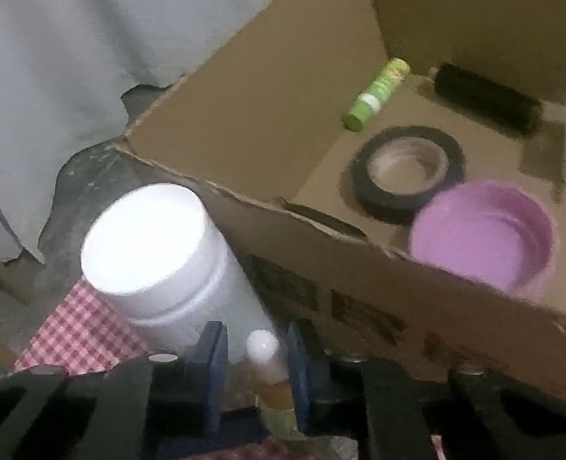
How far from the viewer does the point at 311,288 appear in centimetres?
20.3

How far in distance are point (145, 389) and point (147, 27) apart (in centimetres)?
128.1

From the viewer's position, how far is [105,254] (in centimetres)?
18.9

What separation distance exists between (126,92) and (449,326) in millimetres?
1351

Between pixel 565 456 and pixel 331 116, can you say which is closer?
pixel 565 456

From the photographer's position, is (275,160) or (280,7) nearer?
(280,7)

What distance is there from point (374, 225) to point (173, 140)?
0.119 metres

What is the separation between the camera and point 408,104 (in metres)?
0.348

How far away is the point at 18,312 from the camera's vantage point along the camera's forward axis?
39.55 inches

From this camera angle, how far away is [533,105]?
289mm

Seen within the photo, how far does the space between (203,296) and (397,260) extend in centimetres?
7.4

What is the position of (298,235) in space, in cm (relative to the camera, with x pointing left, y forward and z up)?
(-0.5, 17.2, -0.2)

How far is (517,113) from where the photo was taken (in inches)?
11.58

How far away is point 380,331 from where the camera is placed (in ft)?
0.658

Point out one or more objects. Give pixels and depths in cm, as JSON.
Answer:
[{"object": "tape roll", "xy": [407, 169], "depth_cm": 30.4}, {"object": "black cylinder", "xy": [486, 97], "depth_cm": 30.8}, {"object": "green tube", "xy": [376, 93], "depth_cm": 34.3}, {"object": "purple bowl", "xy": [486, 237], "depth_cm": 26.0}]

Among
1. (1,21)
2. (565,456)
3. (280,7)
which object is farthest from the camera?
(1,21)

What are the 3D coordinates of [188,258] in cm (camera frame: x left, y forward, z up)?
(3.1, 17.8, -1.0)

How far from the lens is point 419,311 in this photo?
0.538 ft
